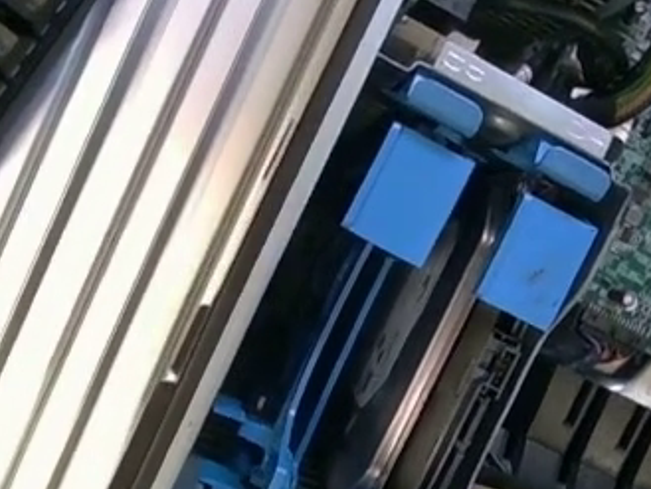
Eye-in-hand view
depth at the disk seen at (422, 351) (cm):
18.7
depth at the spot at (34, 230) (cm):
32.5
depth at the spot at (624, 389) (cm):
34.1
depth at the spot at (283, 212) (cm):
15.8
